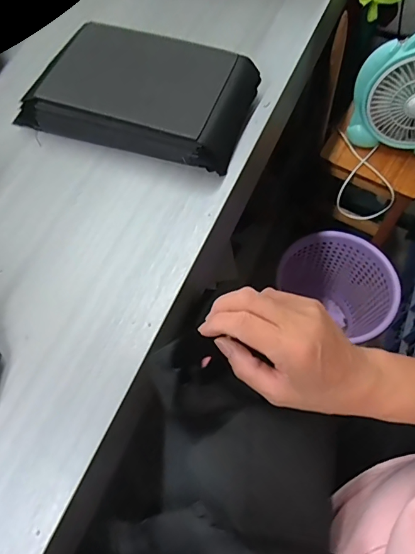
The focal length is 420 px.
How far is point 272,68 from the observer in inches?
23.23

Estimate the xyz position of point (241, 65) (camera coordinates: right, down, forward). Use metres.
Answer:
(0.044, -0.271, 0.541)

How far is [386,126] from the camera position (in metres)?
0.867

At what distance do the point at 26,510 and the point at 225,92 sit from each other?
491 mm

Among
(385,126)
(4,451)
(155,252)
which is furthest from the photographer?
(385,126)

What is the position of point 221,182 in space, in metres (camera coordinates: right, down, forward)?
(0.018, -0.118, 0.526)

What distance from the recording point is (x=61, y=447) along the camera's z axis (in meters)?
0.401

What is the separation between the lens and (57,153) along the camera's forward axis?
1.823 ft

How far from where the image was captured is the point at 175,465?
0.309 meters

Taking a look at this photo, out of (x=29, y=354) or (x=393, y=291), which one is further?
(x=393, y=291)

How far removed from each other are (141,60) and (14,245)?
0.282 metres

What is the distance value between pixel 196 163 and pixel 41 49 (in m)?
0.300

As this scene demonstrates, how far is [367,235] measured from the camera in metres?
1.053

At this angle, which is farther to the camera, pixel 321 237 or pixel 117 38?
pixel 321 237

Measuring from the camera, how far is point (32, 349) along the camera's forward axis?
1.453ft

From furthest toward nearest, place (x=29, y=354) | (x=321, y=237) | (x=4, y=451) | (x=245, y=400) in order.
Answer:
(x=321, y=237) → (x=29, y=354) → (x=4, y=451) → (x=245, y=400)

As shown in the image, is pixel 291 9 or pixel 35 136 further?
pixel 291 9

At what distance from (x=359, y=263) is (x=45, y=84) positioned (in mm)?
798

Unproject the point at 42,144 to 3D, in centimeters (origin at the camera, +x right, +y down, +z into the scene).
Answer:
(-21.9, -17.5, 56.1)

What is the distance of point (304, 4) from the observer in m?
0.657

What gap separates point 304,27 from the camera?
2.089ft

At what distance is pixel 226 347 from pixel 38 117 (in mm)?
416

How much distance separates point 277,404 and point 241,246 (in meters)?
0.812
